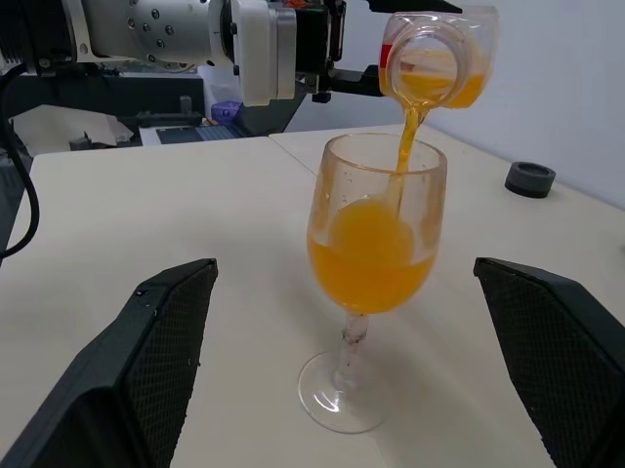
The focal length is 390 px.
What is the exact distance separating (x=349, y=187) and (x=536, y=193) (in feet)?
1.753

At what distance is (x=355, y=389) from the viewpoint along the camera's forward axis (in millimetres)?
272

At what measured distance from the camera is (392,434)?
0.811ft

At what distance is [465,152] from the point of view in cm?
75.3

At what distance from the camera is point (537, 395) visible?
0.248 feet

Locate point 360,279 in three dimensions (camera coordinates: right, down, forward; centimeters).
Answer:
(2.7, 2.2, 18.8)

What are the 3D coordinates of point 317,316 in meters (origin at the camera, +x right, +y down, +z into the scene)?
(0.011, 0.071, 0.330)

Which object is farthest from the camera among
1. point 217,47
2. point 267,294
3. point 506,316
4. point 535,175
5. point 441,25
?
point 535,175

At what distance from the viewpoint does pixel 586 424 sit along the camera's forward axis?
63mm

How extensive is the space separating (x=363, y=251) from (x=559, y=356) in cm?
11.3

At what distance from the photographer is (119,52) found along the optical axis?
257 millimetres

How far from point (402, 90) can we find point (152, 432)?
0.185 metres

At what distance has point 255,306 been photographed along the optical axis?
335 millimetres

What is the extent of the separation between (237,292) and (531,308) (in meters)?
0.294

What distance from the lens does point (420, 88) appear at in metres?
0.193

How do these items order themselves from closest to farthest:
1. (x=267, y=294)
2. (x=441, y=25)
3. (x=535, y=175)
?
(x=441, y=25) < (x=267, y=294) < (x=535, y=175)

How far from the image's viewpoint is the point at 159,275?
8.3 centimetres

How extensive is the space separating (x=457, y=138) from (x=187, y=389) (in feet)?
2.840

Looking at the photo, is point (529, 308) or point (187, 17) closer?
point (529, 308)

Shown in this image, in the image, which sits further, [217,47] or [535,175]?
[535,175]

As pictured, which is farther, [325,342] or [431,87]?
[325,342]

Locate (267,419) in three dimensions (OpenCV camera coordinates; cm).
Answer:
(-2.5, 12.1, 24.8)

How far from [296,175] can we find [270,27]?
0.395 m
